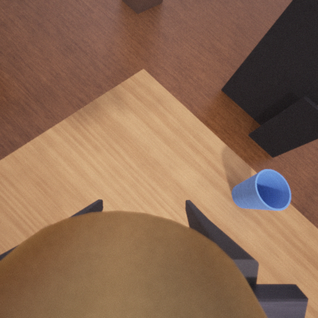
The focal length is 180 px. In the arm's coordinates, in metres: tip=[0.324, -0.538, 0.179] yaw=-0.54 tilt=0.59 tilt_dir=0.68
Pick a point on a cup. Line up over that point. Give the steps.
Cup: pixel (267, 189)
Spot straight below the gripper: (127, 215)
Gap right in the picture ≈ 0.249 m
Gap up in the picture ≈ 0.049 m
Picture right, in the arm's axes = (cos(yaw), sin(yaw)) = (cos(-0.54), sin(-0.54)) = (0.858, -0.514)
Picture up, in the arm's axes = (-sin(yaw), cos(yaw)) = (0.514, 0.858)
Move = gap right * picture right + gap up * picture up = 0.249 * (0.858, -0.514) + 0.049 * (0.514, 0.858) = (0.239, -0.086) m
New position = tip + move = (0.324, -0.538) + (0.239, -0.086) = (0.563, -0.624) m
Length of the move = sqrt(0.239^2 + (-0.086)^2) = 0.254 m
Lined up before moving (within 0.02 m)? 0.254 >= 0.02, so no
